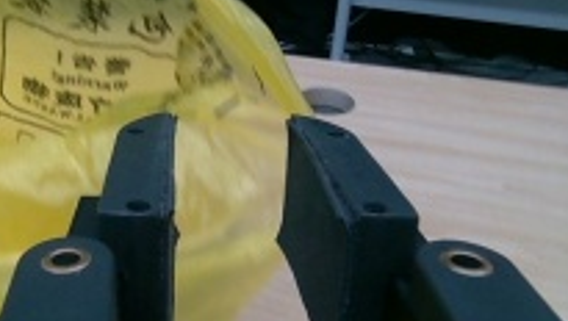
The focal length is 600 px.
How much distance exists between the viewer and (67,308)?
0.06 m

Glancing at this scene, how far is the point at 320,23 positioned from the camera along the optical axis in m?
2.13

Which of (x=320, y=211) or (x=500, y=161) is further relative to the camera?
(x=500, y=161)

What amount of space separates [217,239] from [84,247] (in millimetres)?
76

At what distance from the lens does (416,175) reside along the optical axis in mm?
439

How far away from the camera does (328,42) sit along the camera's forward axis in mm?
2136

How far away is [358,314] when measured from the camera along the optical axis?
8.1 centimetres

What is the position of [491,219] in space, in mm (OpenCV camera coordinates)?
(126, 36, 404)

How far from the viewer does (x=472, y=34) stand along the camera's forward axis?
2.23 m

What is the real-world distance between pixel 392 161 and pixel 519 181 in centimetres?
8.3

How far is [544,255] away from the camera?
0.38 meters

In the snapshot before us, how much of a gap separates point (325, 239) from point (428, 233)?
31.3 cm

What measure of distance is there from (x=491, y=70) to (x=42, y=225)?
2153 mm

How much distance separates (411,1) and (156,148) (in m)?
1.92

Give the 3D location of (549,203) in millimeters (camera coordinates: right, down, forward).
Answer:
(168, 27, 425)

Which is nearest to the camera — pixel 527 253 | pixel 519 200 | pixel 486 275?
pixel 486 275

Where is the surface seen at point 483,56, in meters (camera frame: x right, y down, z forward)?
(0.683, -0.368, 2.236)

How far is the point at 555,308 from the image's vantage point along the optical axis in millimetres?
346

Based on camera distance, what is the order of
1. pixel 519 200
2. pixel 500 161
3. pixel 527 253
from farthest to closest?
pixel 500 161 → pixel 519 200 → pixel 527 253

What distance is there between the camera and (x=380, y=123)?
0.50 m

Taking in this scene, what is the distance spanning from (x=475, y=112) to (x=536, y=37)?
182.0 centimetres
